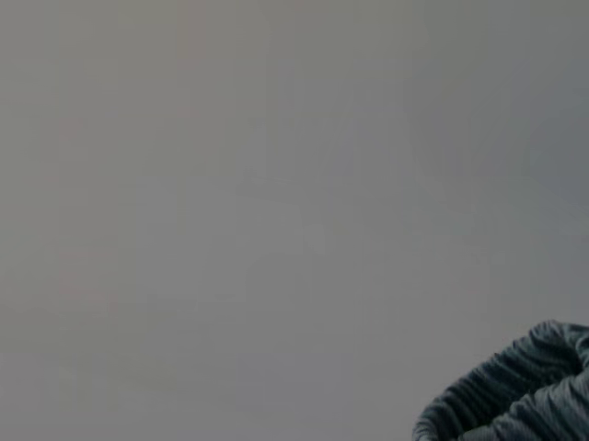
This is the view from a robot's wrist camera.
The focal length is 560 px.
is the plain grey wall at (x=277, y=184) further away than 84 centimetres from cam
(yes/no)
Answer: No
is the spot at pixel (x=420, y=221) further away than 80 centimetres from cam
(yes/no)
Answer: No
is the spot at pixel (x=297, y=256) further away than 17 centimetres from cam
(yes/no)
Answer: Yes
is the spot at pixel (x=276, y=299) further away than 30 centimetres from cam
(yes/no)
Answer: Yes
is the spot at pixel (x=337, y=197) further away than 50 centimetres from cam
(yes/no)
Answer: No
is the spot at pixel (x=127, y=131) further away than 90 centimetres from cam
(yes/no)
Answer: No
